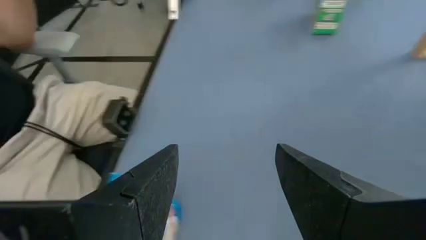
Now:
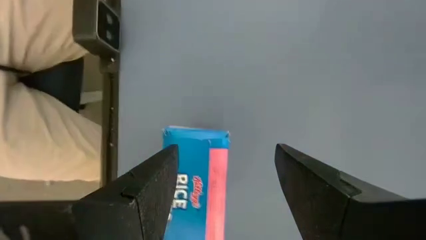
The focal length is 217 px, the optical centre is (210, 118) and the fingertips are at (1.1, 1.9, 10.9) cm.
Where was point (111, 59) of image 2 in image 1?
[121, 138]
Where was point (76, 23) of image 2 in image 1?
[107, 112]
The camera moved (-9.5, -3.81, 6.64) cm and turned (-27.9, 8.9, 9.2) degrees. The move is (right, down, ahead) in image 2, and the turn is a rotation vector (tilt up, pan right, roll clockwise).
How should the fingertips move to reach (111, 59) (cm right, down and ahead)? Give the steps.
Same point in image 1: (121, 138)
Lens distortion: small
With the camera's turn undone = (121, 138) rotated by (27.9, -8.9, -9.2) degrees = (67, 45)
Parallax in x = 67 - 111 = -44 px
Pixels from centre = 67 - 210 = -143 px
Depth = (focal length × move right - pixels from centre × move ahead) / parallax = (217 × (-9.5) - (-143) × 6.64) / (-44) = (-2061.5 - (-949.52)) / (-44) = -1111.98 / (-44) = 25.3 cm
Right of the camera ≈ -11.7 cm
Down from the camera ≈ -6.9 cm
From the fingertips = (right, down, depth) - fingertips = (-11.7, -6.9, 25.3) - (1.1, 1.9, 10.9) = (-12.8, -8.8, 14.4) cm
Between the fingers? no
